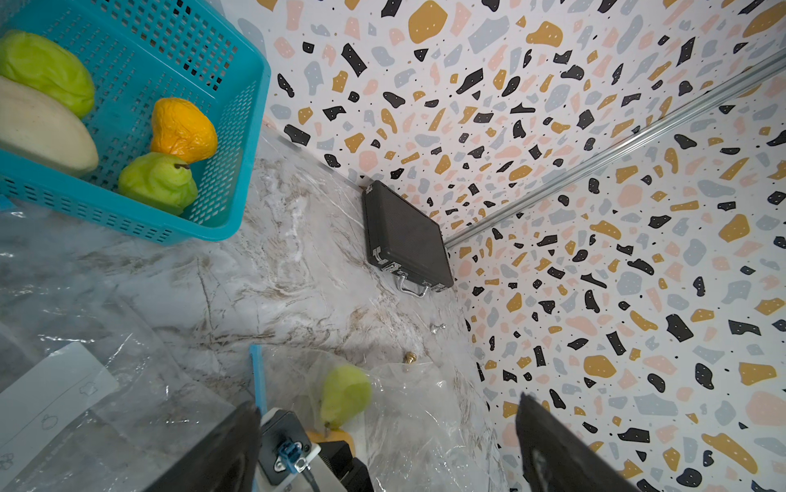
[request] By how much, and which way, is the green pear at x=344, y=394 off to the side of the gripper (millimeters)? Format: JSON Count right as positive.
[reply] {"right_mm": -59}
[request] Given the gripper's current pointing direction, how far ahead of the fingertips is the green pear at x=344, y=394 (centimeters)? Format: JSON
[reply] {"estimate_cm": 19.4}
